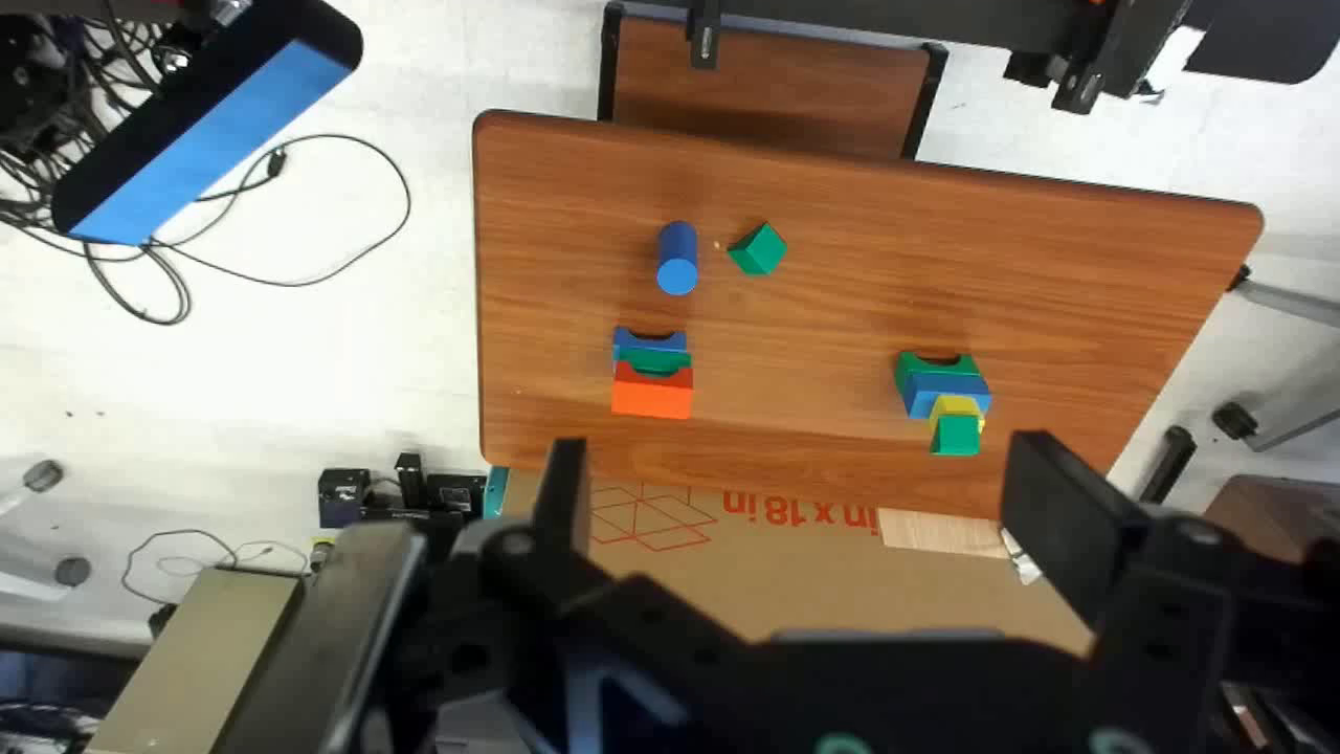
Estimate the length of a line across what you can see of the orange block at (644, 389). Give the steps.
Real size ~ 6.4 cm
Edges: (614, 387), (692, 394)
Size in the image = sqrt((692 - 614)**2 + (394 - 387)**2) = 78 px
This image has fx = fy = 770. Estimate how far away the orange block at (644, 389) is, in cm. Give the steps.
Depth = focal length * real size / size in the image = 770 * 6.4 / 78 = 63.2 cm
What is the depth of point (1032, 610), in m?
0.70
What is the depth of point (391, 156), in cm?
135.5
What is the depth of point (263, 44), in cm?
31.4
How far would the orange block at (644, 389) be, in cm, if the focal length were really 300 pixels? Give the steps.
Depth = focal length * real size / size in the image = 300 * 6.4 / 78 = 24.6 cm
